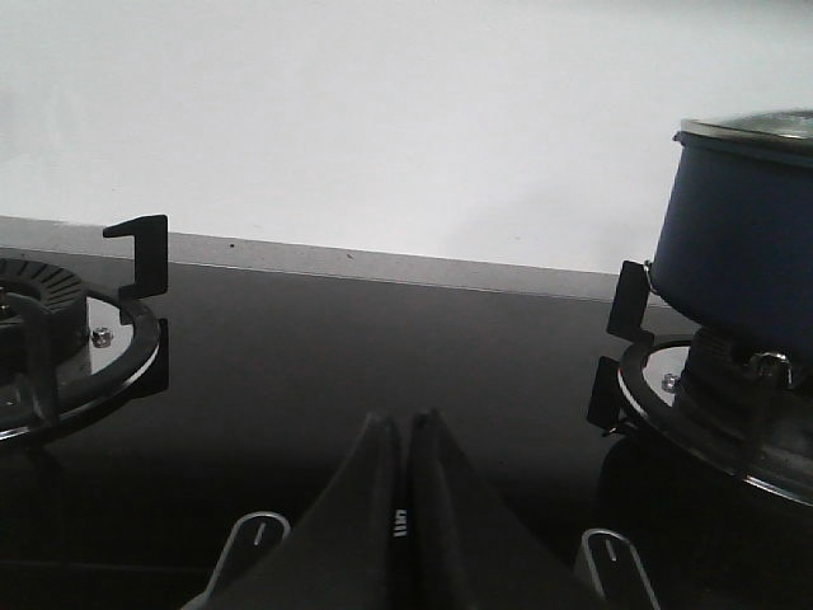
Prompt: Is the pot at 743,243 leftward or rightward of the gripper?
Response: I'd say right.

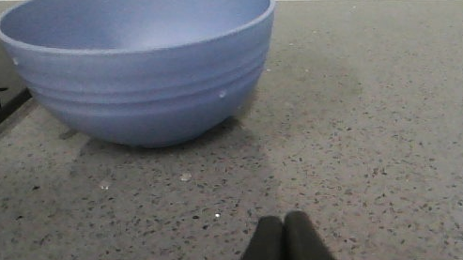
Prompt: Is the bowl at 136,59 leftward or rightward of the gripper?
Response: I'd say left.

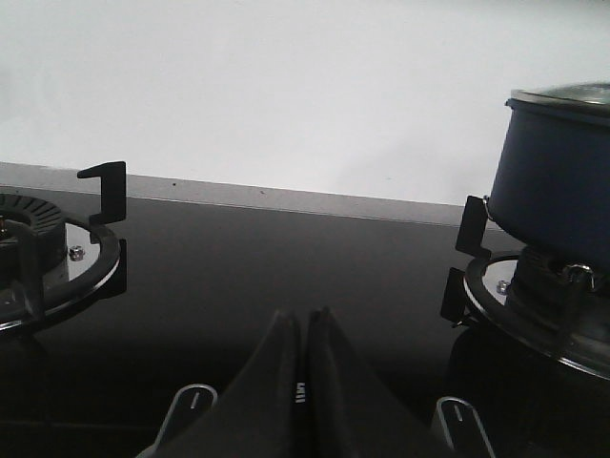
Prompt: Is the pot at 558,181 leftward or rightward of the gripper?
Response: I'd say right.

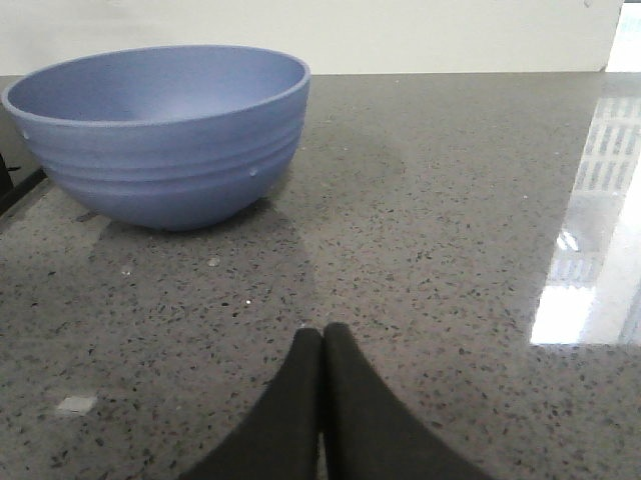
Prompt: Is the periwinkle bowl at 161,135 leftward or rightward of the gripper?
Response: I'd say left.

